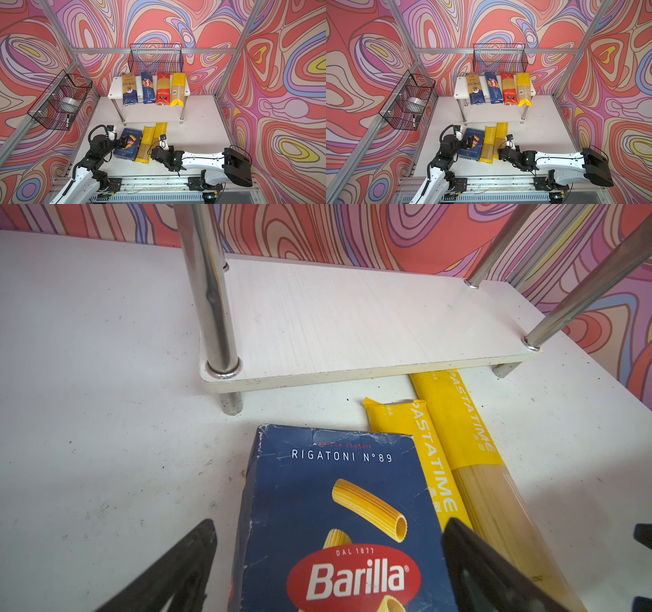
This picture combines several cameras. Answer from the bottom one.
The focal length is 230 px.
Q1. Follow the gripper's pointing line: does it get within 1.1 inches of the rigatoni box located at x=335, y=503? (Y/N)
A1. N

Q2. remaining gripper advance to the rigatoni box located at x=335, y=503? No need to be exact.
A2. about 2 inches

